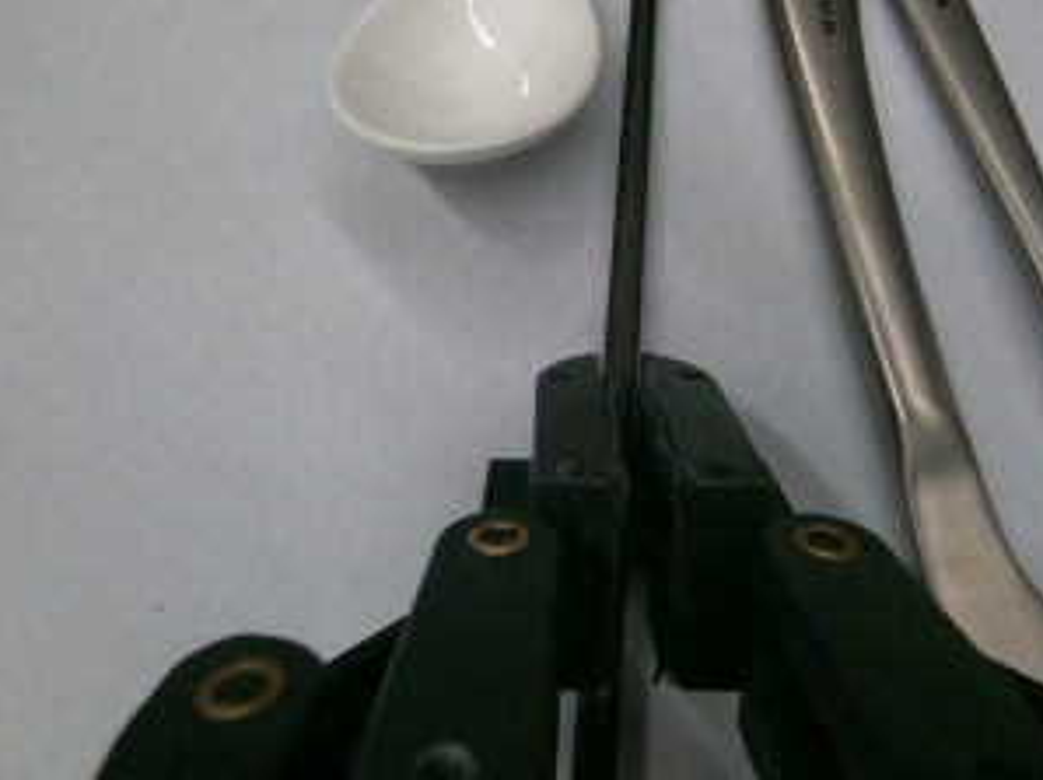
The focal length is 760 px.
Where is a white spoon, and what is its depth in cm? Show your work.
Location: (463, 75)
Edges: (337, 52), (596, 52)
Apparent size = 596 - 337 = 259 px
True size: about 4.1 cm
Distance from the camera = focal length * true size / apparent size = 760 * 4.1 / 259 = 12.0 cm
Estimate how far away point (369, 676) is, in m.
0.064
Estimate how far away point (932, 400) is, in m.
0.105
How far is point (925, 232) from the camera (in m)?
0.119
